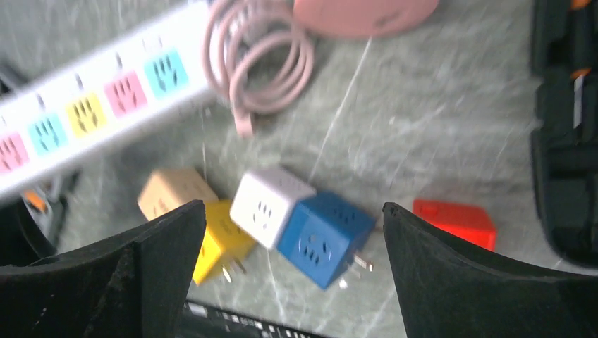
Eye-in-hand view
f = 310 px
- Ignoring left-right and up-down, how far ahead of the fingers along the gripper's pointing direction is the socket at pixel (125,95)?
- roughly 13.8 centimetres
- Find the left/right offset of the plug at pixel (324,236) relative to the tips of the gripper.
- right by 2.2 centimetres
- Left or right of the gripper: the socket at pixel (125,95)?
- left
